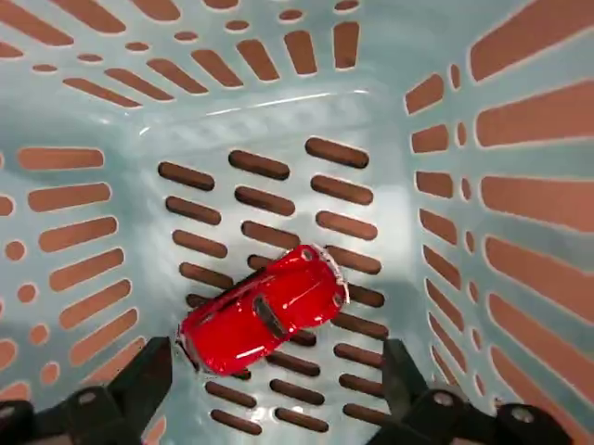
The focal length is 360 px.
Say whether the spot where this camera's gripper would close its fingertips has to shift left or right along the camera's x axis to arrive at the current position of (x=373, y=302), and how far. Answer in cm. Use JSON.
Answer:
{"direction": "right", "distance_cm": 5.5}

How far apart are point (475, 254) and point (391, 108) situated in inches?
3.87

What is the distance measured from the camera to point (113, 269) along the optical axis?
204 millimetres

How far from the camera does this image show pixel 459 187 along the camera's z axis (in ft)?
0.460

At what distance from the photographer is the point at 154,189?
0.735ft

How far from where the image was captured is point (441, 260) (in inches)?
6.90

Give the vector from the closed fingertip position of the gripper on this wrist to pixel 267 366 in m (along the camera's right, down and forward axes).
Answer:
(-0.012, 0.042, 0.083)

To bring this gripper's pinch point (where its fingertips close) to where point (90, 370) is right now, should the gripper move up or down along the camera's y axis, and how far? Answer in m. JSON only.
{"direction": "down", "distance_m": 0.021}

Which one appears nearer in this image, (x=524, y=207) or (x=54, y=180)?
(x=524, y=207)

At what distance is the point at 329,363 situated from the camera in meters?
0.233

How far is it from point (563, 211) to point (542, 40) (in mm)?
39

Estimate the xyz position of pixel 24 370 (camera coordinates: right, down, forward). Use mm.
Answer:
(-113, 59, 148)

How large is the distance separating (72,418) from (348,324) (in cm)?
16.5

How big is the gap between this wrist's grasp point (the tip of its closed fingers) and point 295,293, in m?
0.049

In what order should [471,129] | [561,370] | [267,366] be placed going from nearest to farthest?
[561,370]
[471,129]
[267,366]

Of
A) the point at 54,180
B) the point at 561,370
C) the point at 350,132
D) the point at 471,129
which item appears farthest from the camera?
the point at 350,132

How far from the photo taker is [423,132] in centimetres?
16.7

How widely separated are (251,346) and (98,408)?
113 mm

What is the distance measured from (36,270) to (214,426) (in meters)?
0.164

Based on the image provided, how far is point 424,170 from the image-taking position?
0.578ft

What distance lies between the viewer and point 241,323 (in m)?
0.200

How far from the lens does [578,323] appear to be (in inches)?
3.35

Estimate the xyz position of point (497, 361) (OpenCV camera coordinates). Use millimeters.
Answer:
(72, 48, 129)

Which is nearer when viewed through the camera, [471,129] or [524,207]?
[524,207]

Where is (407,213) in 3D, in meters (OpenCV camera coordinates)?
(0.063, -0.008, 0.208)

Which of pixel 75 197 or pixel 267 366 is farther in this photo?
pixel 267 366

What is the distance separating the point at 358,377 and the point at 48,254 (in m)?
0.189
